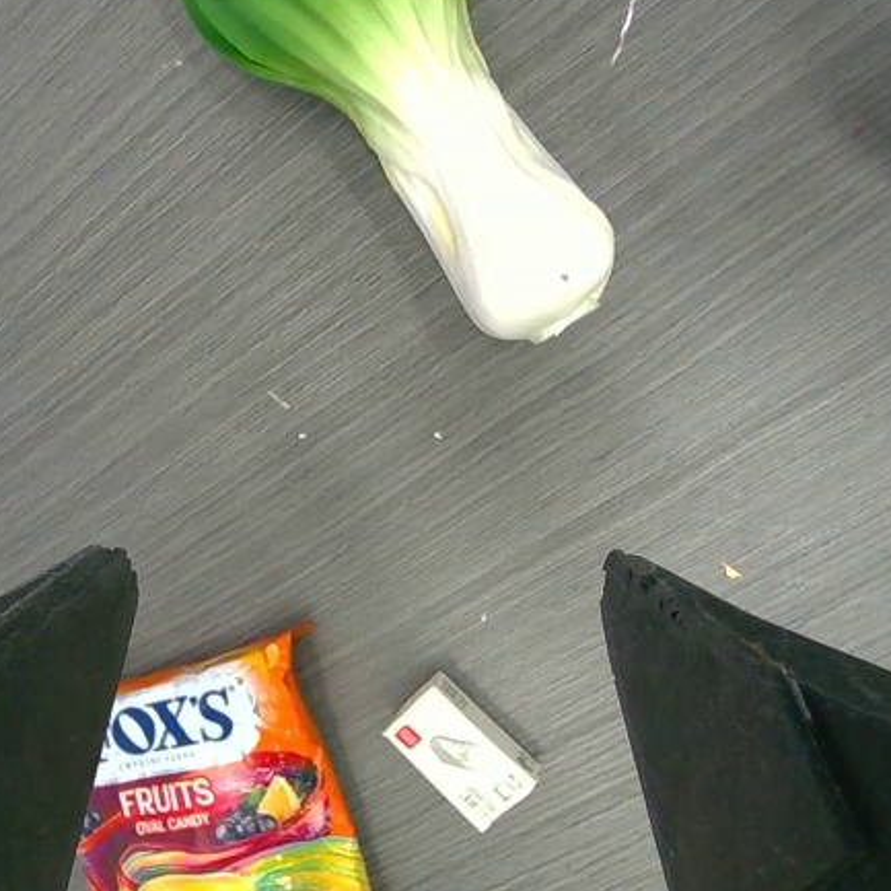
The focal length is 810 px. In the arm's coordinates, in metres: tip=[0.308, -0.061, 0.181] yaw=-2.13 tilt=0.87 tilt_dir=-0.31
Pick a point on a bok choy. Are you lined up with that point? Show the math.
Bok choy: pixel (379, 44)
Spot straight below the gripper: (493, 500)
Gap right in the image: about -0.027 m
Gap up in the image: about 0.146 m
Image right, in the arm's axes = (cos(yaw), sin(yaw)) = (cos(-2.13), sin(-2.13)) = (-0.531, -0.848)
Image up, in the arm's axes = (-sin(yaw), cos(yaw)) = (0.848, -0.531)
Move = gap right * image right + gap up * image up = -0.027 * (-0.531, -0.848) + 0.146 * (0.848, -0.531) = (0.138, -0.055) m
Goal = tip + move = (0.308, -0.061) + (0.138, -0.055) = (0.446, -0.116) m
Length of the move = sqrt(0.138^2 + (-0.055)^2) = 0.149 m
Lined up (within 0.02 m)? 0.149 >= 0.02, so no
